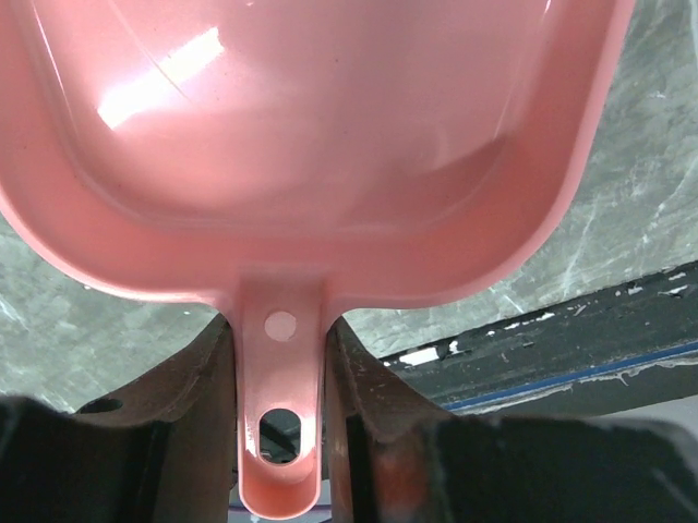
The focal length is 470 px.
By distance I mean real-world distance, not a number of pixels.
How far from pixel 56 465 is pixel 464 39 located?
0.124m

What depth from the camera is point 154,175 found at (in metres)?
0.132

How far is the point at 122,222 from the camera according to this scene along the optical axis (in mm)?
129

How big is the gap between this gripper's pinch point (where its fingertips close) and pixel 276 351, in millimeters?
21

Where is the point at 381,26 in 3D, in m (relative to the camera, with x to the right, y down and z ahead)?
(0.008, -0.060, 0.120)

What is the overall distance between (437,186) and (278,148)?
0.047 m

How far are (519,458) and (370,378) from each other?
0.060 meters

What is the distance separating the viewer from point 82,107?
0.121 meters

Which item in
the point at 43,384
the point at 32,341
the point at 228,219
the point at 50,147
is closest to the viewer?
the point at 50,147

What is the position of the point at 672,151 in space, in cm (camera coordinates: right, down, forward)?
(10.7, -3.6, 16.5)

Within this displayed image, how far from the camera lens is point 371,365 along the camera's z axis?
0.101 metres

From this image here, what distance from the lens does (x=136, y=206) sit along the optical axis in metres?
0.133

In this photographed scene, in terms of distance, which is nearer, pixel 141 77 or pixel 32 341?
pixel 141 77

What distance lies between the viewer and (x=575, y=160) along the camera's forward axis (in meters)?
0.110

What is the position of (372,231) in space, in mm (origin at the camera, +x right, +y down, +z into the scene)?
(7, -9, 143)

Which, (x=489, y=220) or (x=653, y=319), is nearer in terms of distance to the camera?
(x=489, y=220)

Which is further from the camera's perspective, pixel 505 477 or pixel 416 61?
pixel 416 61

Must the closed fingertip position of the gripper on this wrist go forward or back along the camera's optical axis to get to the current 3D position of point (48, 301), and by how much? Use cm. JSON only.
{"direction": "forward", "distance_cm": 5.4}

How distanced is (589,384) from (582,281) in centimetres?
8.7

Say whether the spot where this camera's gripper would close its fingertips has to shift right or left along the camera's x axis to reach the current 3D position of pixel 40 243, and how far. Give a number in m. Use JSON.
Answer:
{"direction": "left", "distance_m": 0.054}

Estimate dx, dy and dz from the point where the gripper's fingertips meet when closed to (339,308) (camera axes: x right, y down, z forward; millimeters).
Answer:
(17, -6, -23)

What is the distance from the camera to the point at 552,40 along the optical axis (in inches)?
4.63

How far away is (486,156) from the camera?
5.33 inches

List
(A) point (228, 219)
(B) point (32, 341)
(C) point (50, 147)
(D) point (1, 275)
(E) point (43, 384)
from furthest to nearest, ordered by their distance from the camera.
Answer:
(E) point (43, 384), (B) point (32, 341), (D) point (1, 275), (A) point (228, 219), (C) point (50, 147)

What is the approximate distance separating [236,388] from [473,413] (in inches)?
7.87

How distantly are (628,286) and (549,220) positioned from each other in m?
0.126

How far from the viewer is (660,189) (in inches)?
6.96
